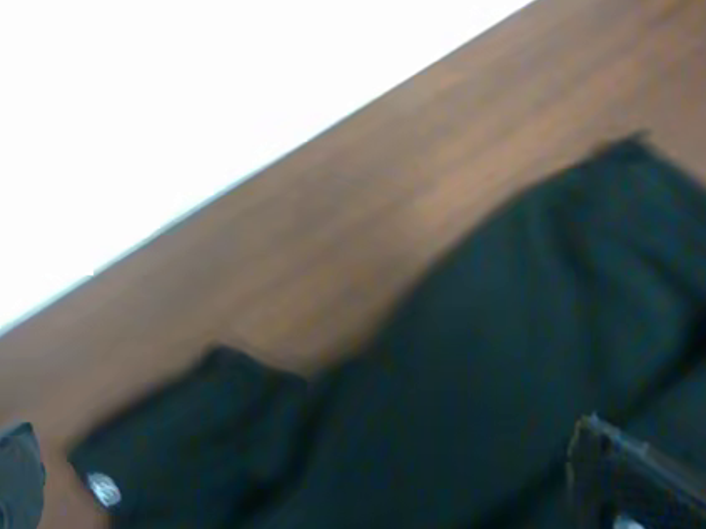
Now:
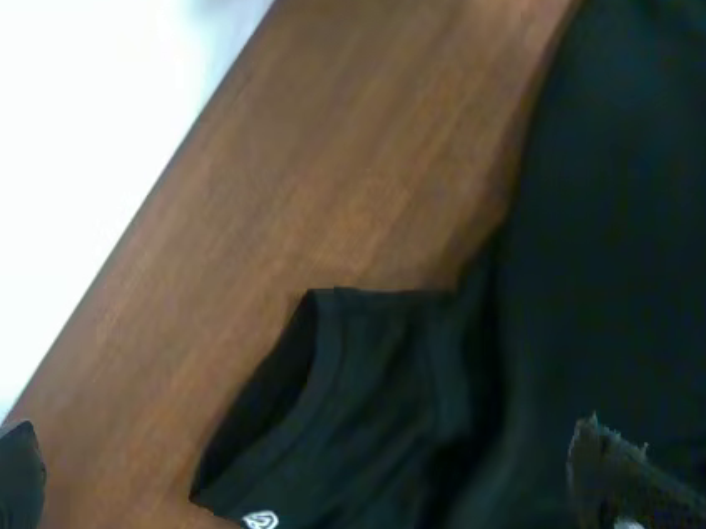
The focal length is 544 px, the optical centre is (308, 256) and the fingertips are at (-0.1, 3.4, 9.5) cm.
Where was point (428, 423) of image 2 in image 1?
[253, 460]
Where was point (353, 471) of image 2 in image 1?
[186, 477]
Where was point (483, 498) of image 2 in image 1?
out of view
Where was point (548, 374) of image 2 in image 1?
[344, 461]
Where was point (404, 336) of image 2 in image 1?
[264, 397]
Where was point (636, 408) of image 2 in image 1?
[394, 513]
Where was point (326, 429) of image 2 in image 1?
[182, 438]
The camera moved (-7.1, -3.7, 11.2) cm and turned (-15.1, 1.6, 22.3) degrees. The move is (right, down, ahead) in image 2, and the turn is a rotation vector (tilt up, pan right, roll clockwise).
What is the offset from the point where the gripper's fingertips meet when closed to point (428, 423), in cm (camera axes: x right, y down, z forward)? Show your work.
In image 1: (253, 460)
Lens distortion: small
Without the rotation = (253, 460) rotated by (15.1, -1.6, -22.3) degrees = (292, 319)
Shift in x = 292 - 428 = -136 px
Pixels from centre = 292 - 308 = -16 px
Depth = (focal length * move right - pixels from centre * move ahead) / shift = (544 * (-7.1) - (-16) * 11.2) / (-136) = (-3862.4 - (-179.2)) / (-136) = -3683.2 / (-136) = 27.1 cm
Right of the camera = (x - centre x) * depth / focal length = (428 - 308) * 27.1 / 544 = 6.0 cm
Down from the camera = (y - centre y) * depth / focal length = (423 - 256) * 27.1 / 544 = 8.3 cm
From the fingertips = (right, down, depth) - fingertips = (6.0, 8.3, 27.1) - (-0.1, 3.4, 9.5) = (6.1, 4.9, 17.6) cm
Between the fingers? no
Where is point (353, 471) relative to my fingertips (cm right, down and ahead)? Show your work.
In image 1: (186, 477)
Lens distortion: small
Without the rotation = (186, 477) rotated by (15.1, -1.6, -22.3) degrees = (240, 356)
Shift in y = 356 - 471 = -115 px
Pixels from centre = 356 - 256 = 100 px
Depth = (focal length * move down - pixels from centre * move ahead) / shift = (544 * (-3.7) - 100 * 11.2) / (-115) = (-2012.8 - 1120) / (-115) = -3132.8 / (-115) = 27.2 cm
Right of the camera = (x - centre x) * depth / focal length = (353 - 308) * 27.2 / 544 = 2.2 cm
Down from the camera = (y - centre y) * depth / focal length = (471 - 256) * 27.2 / 544 = 10.8 cm
From the fingertips = (right, down, depth) - fingertips = (2.2, 10.8, 27.2) - (-0.1, 3.4, 9.5) = (2.3, 7.4, 17.7) cm
Between the fingers? no
